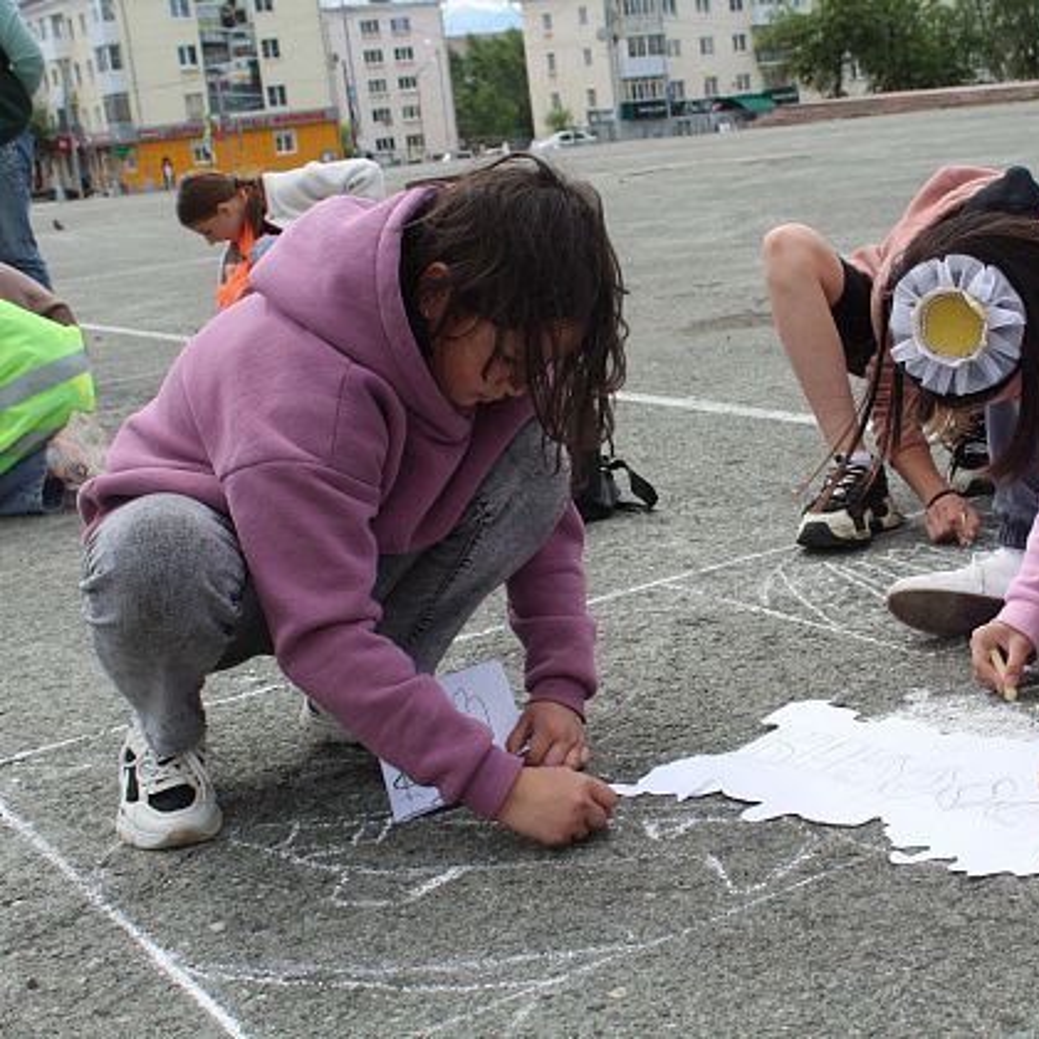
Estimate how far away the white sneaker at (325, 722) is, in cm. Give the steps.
Edges: (304, 697), (356, 747)
True span parallel to the image plane ≈ 11.1 cm
Span in pixels = √((356 − 304)² + (747 − 697)²) = 72 px
Focal length ≈ 1690 px
Distance = focal length × true span / span in pixels = 1690 × 11.1 / 72 = 260.5 cm
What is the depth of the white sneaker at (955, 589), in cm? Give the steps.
Edges: (886, 604), (1023, 557)
True span parallel to the image plane ≈ 24.1 cm
Span in pixels = √((1023 − 886)² + (604 − 557)²) = 145 px
Distance = focal length × true span / span in pixels = 1690 × 24.1 / 145 = 280.9 cm
